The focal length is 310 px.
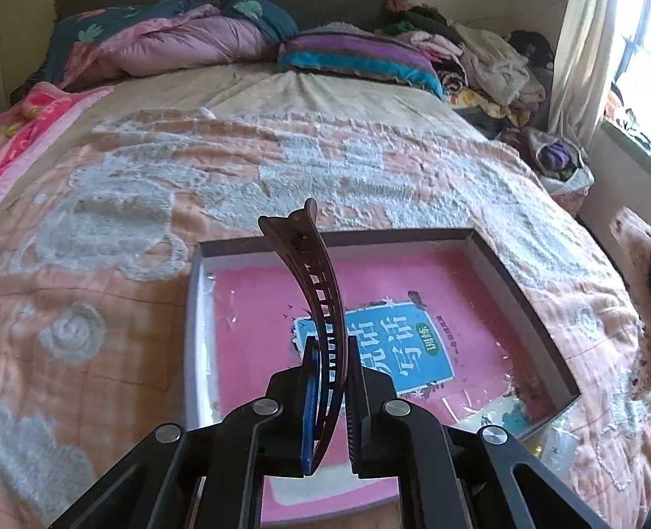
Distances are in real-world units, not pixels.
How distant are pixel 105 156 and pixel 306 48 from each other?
0.779 metres

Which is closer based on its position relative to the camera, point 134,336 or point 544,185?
point 134,336

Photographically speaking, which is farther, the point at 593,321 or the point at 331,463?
the point at 593,321

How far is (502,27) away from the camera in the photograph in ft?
4.538

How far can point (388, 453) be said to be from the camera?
6.1 cm

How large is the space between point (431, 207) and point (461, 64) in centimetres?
136.1

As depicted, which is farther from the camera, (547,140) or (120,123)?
(547,140)

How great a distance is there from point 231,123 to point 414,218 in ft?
1.150

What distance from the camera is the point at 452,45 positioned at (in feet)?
3.964

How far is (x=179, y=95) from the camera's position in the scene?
0.684m

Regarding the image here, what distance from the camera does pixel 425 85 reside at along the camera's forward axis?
3.241 feet

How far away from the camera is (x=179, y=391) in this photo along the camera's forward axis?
0.199 m

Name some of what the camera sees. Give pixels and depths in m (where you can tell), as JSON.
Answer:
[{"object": "bow", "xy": [645, 294]}, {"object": "brown curved hair clip", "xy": [315, 273], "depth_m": 0.119}, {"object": "shallow open box", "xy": [483, 312], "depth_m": 0.292}]

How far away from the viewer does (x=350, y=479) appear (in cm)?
17.3

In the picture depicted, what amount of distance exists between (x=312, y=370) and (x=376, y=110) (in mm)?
760

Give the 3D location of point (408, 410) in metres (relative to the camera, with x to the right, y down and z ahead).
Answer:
(0.021, 0.037, 0.072)

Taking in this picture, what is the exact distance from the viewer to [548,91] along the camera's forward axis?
48.71 inches

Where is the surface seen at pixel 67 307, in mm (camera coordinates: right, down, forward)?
(-246, 39, 222)
